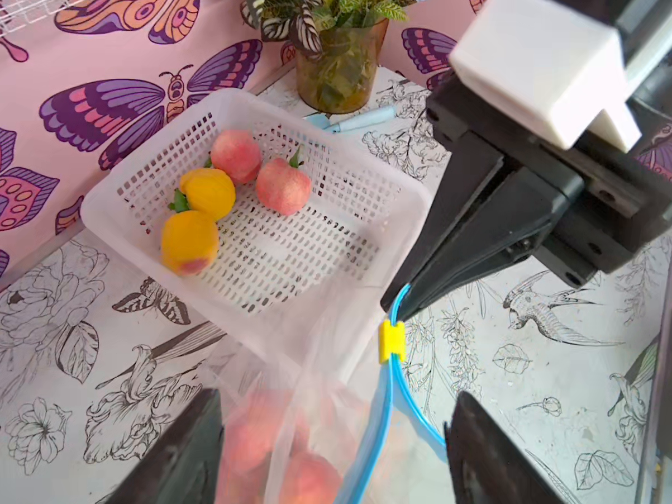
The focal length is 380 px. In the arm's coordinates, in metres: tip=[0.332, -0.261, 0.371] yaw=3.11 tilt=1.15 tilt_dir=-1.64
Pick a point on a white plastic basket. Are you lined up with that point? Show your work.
White plastic basket: pixel (349, 237)
Where the gripper would land if lowered straight down: (313, 494)
Gap right in the picture ≈ 0.042 m
Gap up in the picture ≈ 0.279 m
Picture right, in the arm's axes = (cos(yaw), sin(yaw)) = (cos(3.11), sin(3.11)) = (-1.000, 0.032)
Picture up, in the arm's axes = (-sin(yaw), cos(yaw)) = (-0.032, -1.000)
Move = gap right × picture right + gap up × picture up = 0.042 × (-1.000, 0.032) + 0.279 × (-0.032, -1.000) = (-0.051, -0.278) m
Target = tip + move = (0.332, -0.261) + (-0.051, -0.278) = (0.281, -0.539) m
Distance to move = √((-0.051)² + (-0.278)²) = 0.283 m
Lined up (within 0.02 m)? 0.283 ≥ 0.02, so no
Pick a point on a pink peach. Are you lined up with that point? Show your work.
Pink peach: pixel (282, 188)
Where the gripper would land if lowered straight down: (313, 494)
Gap right in the picture ≈ -0.053 m
Gap up in the picture ≈ 0.304 m
Picture right, in the arm's axes = (cos(yaw), sin(yaw)) = (cos(3.11), sin(3.11)) = (-1.000, 0.032)
Picture up, in the arm's axes = (-sin(yaw), cos(yaw)) = (-0.032, -1.000)
Move = gap right × picture right + gap up × picture up = -0.053 × (-1.000, 0.032) + 0.304 × (-0.032, -1.000) = (0.043, -0.306) m
Target = tip + move = (0.332, -0.261) + (0.043, -0.306) = (0.375, -0.567) m
Distance to move = √(0.043² + (-0.306)²) = 0.309 m
Lined up (within 0.02 m)? 0.309 ≥ 0.02, so no
